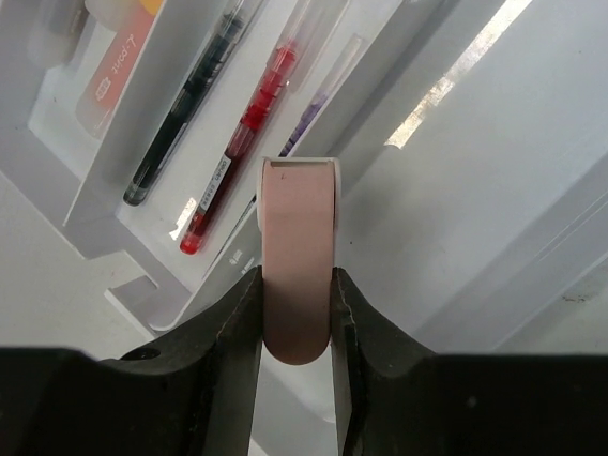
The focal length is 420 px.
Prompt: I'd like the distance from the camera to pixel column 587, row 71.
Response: 5.5 inches.

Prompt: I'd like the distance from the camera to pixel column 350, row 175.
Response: 7.2 inches.

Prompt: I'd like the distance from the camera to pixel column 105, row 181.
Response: 8.6 inches.

